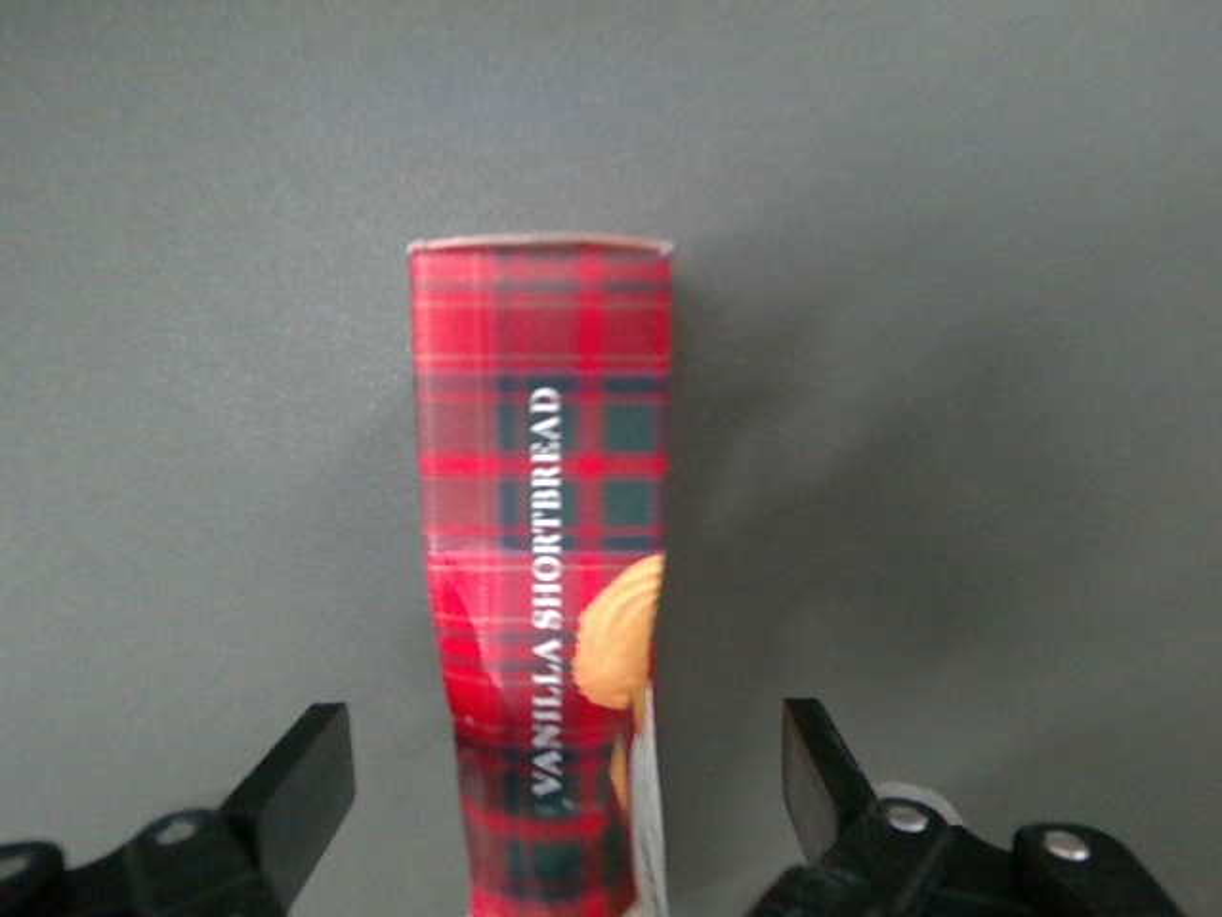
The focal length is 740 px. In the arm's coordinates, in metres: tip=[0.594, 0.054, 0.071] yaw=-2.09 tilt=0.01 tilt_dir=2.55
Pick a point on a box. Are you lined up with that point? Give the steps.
Box: at (543, 572)
Going straight down, the gripper lands at: (561, 705)
Offset right in the picture ≈ 0.000 m
Offset up in the picture ≈ 0.039 m
Picture right, in the arm's axes = (cos(yaw), sin(yaw)) = (cos(-2.09), sin(-2.09)) = (-0.496, -0.868)
Picture up, in the arm's axes = (-sin(yaw), cos(yaw)) = (0.868, -0.496)
Move = offset right * picture right + offset up * picture up = 0.000 * (-0.496, -0.868) + 0.039 * (0.868, -0.496) = (0.034, -0.019) m
Goal = tip + move = (0.594, 0.054) + (0.034, -0.019) = (0.628, 0.035) m
Length of the move = sqrt(0.034^2 + (-0.019)^2) = 0.039 m
Lined up (within 0.02 m)? 0.039 >= 0.02, so no
